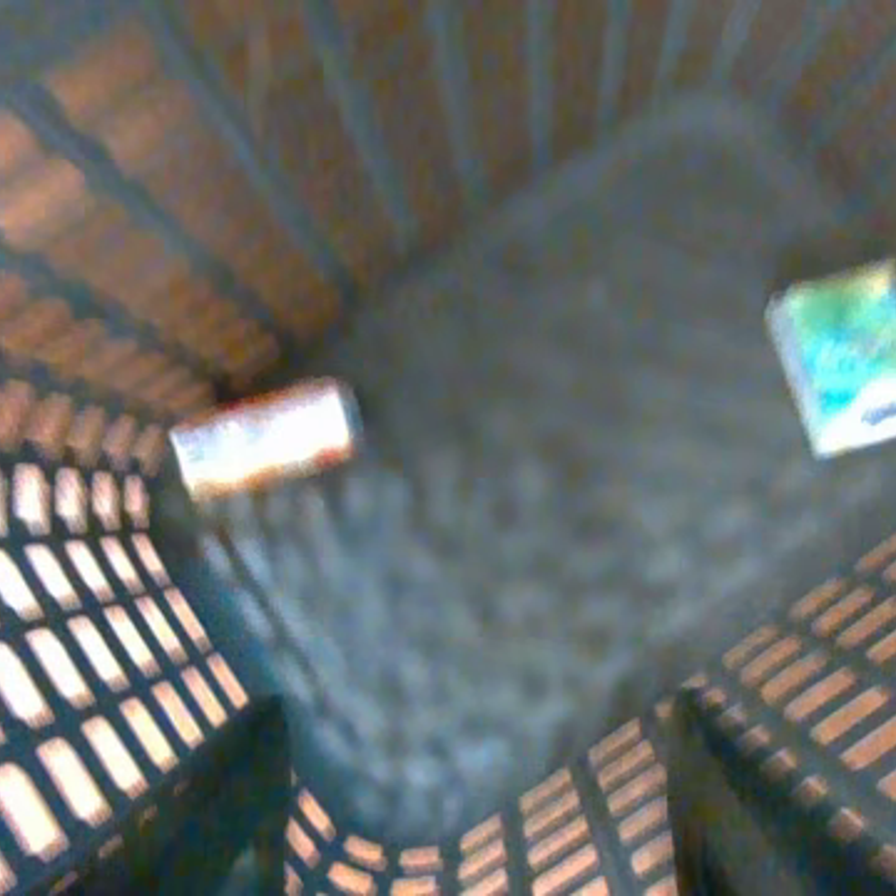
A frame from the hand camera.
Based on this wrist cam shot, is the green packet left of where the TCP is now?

No.

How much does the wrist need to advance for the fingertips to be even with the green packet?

29.8 cm.

